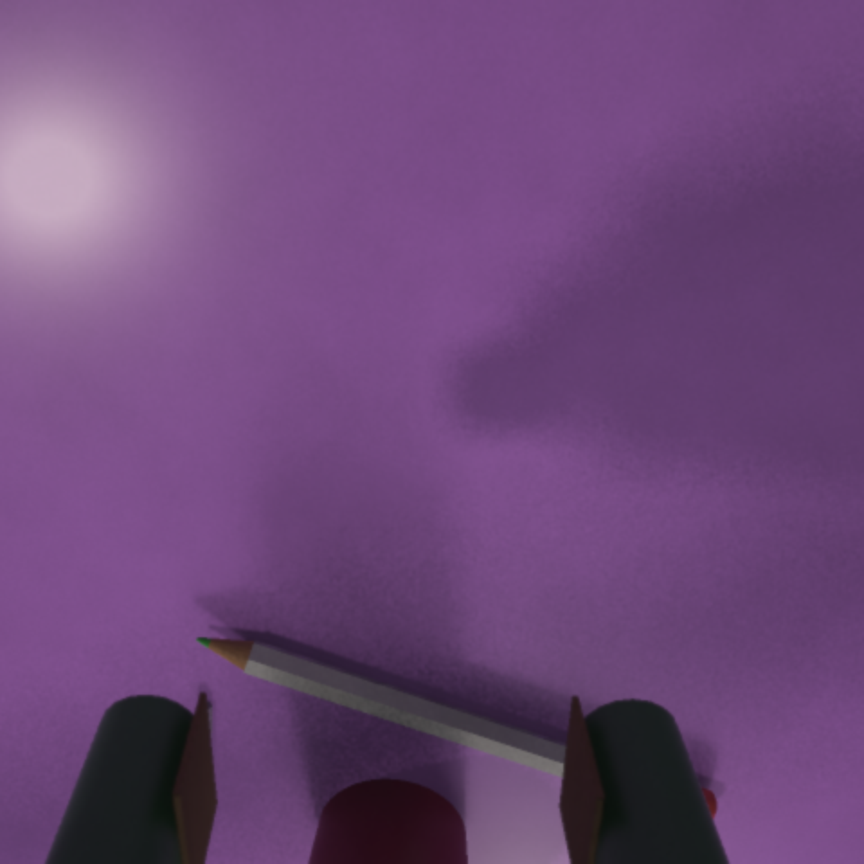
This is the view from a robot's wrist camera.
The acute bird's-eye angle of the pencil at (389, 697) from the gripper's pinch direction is 19 deg.
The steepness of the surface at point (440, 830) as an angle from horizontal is 87 deg.
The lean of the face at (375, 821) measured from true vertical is 3 deg.
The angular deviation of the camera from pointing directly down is 26 deg.
